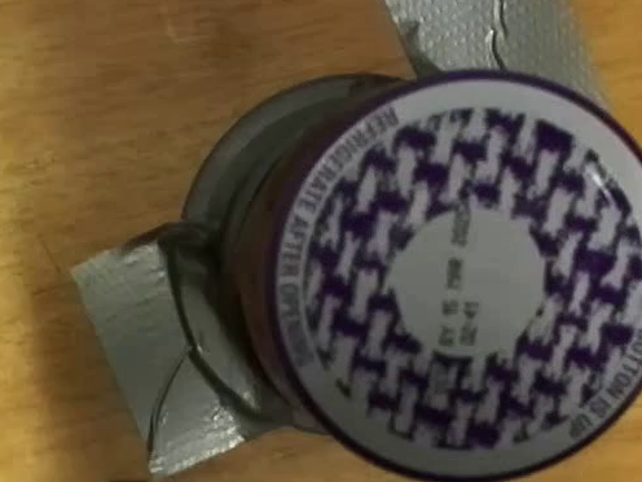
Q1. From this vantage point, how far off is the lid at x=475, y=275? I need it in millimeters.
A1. 151 millimeters

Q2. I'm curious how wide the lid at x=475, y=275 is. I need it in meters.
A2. 0.064 meters

